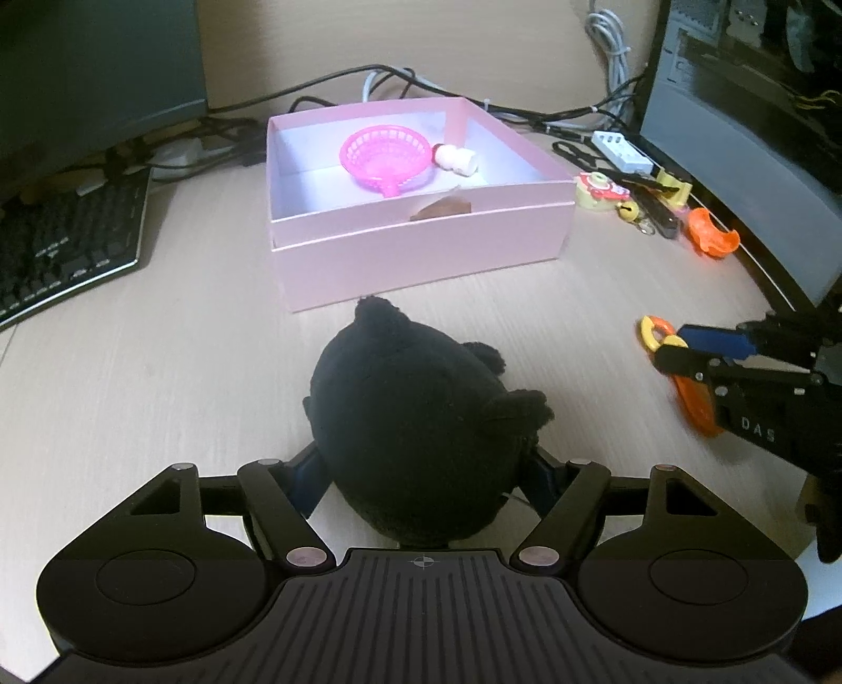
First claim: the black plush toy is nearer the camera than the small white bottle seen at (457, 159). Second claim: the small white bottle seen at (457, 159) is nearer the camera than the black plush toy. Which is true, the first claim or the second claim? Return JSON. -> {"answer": "the first claim"}
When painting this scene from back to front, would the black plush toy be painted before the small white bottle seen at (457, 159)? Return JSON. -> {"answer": "no"}
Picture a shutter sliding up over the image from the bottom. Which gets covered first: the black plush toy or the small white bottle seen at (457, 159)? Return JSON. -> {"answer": "the black plush toy"}
